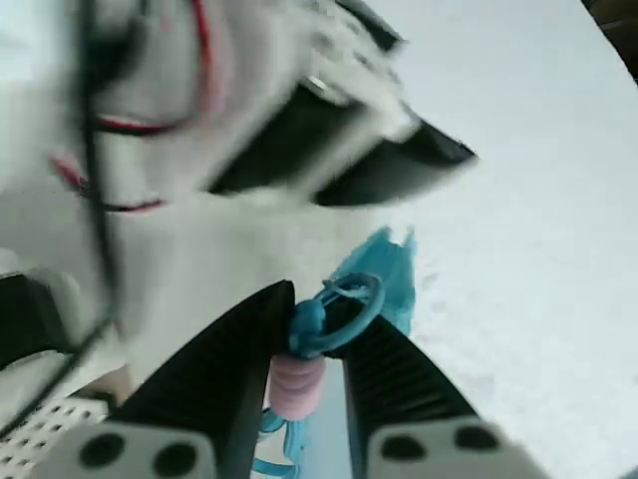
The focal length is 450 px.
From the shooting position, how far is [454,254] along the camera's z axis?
342 millimetres

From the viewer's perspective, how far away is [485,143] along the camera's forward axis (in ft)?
1.25

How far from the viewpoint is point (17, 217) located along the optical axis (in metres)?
0.28

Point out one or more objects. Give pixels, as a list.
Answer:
- blue ring (344, 299)
- teal pouch (384, 274)

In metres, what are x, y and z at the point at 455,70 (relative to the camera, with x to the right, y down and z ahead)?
(0.112, -0.149, 0.397)

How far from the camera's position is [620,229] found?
380mm

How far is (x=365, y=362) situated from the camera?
0.348 ft

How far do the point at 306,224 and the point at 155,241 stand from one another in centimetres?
10.4

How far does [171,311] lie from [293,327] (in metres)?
0.19

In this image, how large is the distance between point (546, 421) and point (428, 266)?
13.5cm

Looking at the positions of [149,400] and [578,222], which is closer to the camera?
[149,400]

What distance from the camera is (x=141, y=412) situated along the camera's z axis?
0.09m

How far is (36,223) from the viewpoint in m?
0.28

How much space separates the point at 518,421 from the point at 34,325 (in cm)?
30.2

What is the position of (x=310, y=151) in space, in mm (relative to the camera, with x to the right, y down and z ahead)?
(-4, -21, 104)

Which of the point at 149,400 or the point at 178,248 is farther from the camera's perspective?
the point at 178,248

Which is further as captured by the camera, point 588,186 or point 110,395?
point 588,186

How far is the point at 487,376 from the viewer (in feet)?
1.05
